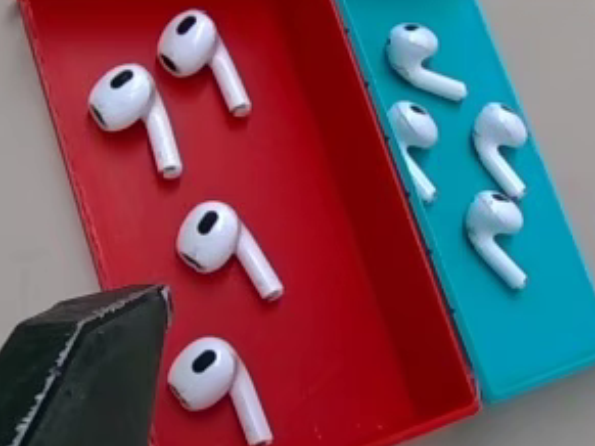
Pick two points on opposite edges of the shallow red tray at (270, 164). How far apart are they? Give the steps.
Real size ≈ 7.9 cm
Opposite edges: (84, 222), (381, 131)
Size in the image = √((381 − 84)² + (222 − 131)²) = 311 px
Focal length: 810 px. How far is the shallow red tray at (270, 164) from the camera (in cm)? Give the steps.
Distance = focal length × real size ÷ size in the image = 810 × 7.9 ÷ 311 = 20.6 cm
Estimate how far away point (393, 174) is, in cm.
20.7
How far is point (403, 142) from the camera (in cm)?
24.1
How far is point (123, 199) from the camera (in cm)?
20.7
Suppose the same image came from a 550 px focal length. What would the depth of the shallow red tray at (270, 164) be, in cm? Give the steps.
Distance = focal length × real size ÷ size in the image = 550 × 7.9 ÷ 311 = 14.0 cm
